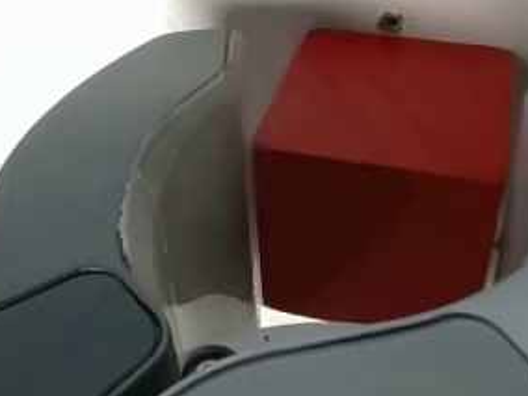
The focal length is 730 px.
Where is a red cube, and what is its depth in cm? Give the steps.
Location: (383, 132)
Endpoints: (254, 168), (502, 192)
Size in the image = sqrt((502 - 254)^2 + (192 - 168)^2) = 249 px
Real size: about 3.8 cm
Depth = focal length * real size / size in the image = 730 * 3.8 / 249 = 11.1 cm
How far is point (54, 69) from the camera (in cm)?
17.9
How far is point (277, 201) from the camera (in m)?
0.120
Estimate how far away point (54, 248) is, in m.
0.079
